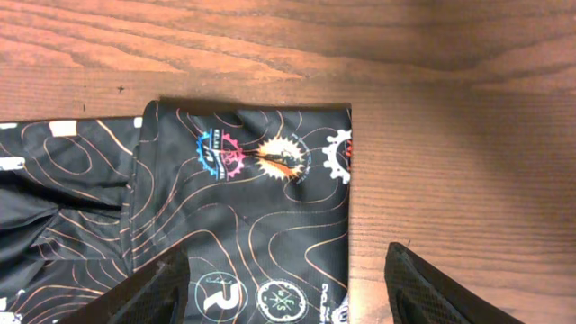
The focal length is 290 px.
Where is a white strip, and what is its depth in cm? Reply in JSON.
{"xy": [63, 127], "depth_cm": 26.4}
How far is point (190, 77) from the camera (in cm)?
25.7
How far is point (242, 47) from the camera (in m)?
0.25
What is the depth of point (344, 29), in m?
0.25
